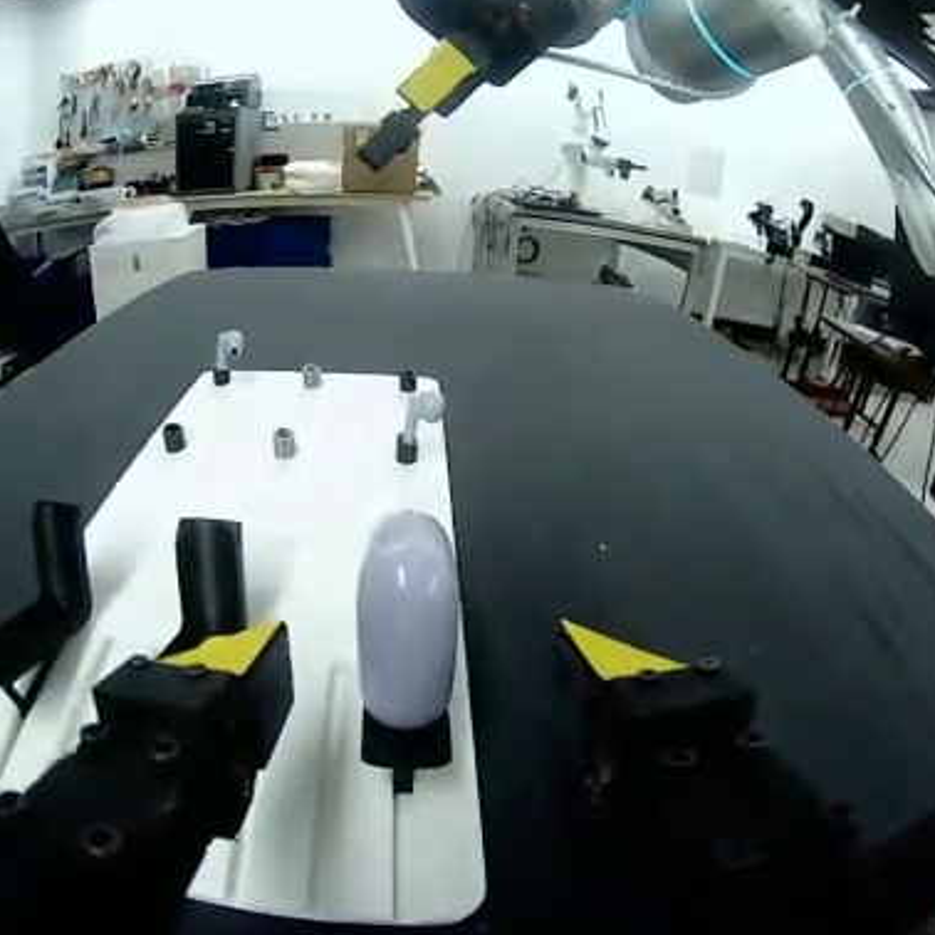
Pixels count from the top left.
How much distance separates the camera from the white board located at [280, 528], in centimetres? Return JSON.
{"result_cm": 20.6}
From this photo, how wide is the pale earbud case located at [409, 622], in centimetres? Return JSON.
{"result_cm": 2.2}
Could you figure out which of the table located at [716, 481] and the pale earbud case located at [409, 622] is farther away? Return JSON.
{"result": "table"}
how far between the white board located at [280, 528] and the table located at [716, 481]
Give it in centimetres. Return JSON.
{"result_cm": 23.7}
